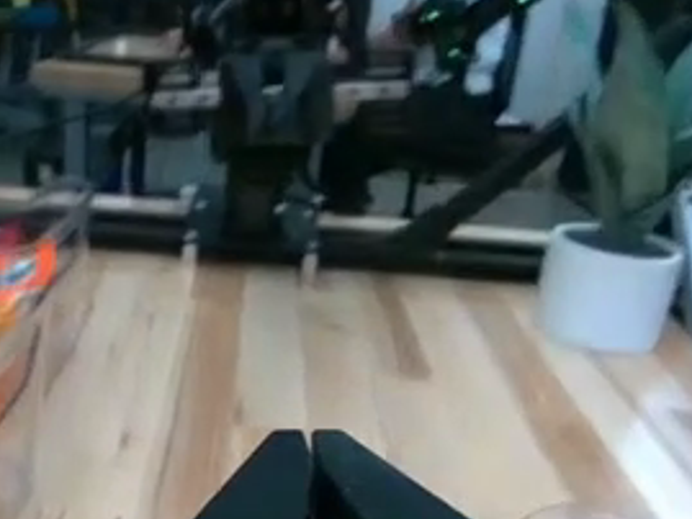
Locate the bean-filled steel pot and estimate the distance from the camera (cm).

not in this picture

How much distance lies between pixel (1, 283) and the white pot seen at (608, 294), point to point?

47 cm

